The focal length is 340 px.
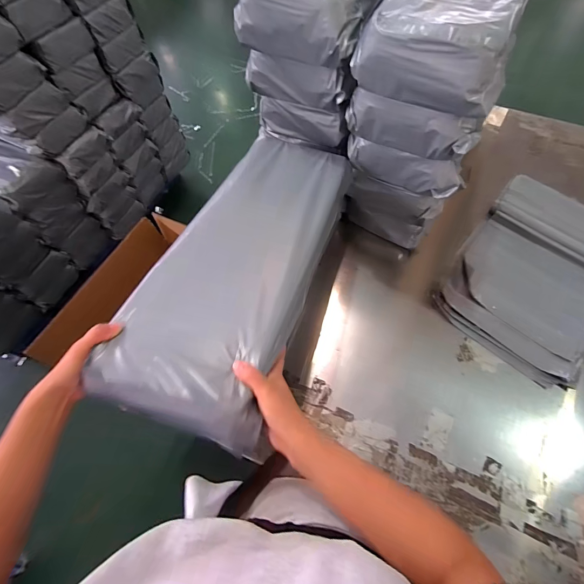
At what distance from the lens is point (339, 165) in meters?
0.713

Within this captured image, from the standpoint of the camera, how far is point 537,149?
1073mm

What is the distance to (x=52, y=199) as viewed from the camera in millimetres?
1344

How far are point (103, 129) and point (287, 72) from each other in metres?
1.124

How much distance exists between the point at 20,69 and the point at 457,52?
1383 millimetres

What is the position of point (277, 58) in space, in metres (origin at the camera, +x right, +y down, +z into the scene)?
(-0.028, -0.475, 0.634)

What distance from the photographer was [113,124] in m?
1.450

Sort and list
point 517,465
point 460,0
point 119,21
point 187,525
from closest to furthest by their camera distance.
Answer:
point 187,525, point 460,0, point 517,465, point 119,21

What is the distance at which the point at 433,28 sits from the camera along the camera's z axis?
44.6 cm

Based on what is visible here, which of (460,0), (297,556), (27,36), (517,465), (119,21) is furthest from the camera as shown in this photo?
(119,21)

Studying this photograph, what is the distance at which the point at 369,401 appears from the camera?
774 mm

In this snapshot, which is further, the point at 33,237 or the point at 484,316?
the point at 33,237

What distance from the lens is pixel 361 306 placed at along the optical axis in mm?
883

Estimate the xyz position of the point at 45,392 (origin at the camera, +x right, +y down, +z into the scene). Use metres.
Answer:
(-0.297, 0.117, 0.442)

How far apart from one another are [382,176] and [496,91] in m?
0.288

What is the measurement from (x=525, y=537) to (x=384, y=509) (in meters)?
0.451

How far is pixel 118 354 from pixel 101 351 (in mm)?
22

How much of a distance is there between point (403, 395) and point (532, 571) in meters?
0.343

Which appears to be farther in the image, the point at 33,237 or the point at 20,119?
the point at 33,237

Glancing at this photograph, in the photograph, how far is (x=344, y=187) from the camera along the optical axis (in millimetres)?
762

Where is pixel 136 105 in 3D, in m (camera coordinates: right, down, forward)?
(-0.725, -0.885, 1.541)

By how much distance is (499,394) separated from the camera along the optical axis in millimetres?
747

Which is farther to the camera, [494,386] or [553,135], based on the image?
[553,135]
